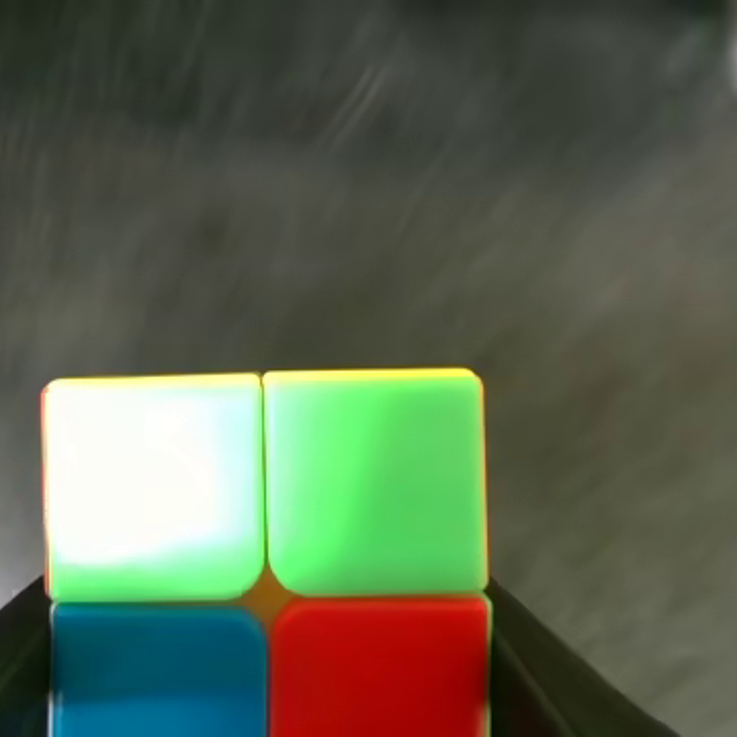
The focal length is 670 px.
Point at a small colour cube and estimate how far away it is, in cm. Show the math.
Position in the image: (377, 504)
Edge pixels: (372, 371), (379, 594)
Apparent size = sqrt((379 - 372)**2 + (594 - 371)**2) = 223 px
Physical size ~ 2.6 cm
Distance = focal length * physical size / apparent size = 670 * 2.6 / 223 = 7.8 cm
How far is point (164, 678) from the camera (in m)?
0.076
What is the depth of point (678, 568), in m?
0.222
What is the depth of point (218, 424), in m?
0.078
